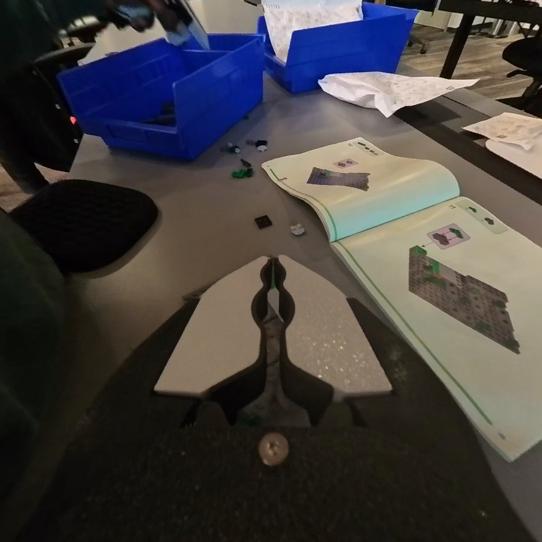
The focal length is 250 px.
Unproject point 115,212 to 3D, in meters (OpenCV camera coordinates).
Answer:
(-0.185, -0.069, 0.299)

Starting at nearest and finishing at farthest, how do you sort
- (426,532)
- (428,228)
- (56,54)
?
(426,532) → (428,228) → (56,54)

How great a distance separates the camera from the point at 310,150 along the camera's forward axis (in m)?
0.389

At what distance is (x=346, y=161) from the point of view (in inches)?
14.21

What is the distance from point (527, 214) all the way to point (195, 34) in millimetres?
556

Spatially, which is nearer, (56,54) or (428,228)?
(428,228)

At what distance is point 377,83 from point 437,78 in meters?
0.128

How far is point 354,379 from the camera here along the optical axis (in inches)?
2.59

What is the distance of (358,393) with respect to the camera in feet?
0.205

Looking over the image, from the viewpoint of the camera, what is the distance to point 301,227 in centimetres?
27.7

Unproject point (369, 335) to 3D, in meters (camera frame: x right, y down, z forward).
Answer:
(0.032, 0.021, 0.079)

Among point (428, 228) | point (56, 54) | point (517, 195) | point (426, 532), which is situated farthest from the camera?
point (56, 54)

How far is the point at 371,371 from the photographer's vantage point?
6.8 centimetres

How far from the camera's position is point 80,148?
1.477 ft

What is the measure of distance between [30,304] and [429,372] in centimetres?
25.9

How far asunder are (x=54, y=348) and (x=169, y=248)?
0.132 m

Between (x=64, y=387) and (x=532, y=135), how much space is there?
0.633 m

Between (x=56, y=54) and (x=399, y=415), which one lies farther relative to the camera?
(x=56, y=54)

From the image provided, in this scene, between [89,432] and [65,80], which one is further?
[65,80]

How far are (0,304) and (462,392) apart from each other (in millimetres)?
318

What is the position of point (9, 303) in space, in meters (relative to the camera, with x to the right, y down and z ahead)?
(-0.183, 0.023, 0.175)

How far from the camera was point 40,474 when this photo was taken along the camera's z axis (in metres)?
0.156

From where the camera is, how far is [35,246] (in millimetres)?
238
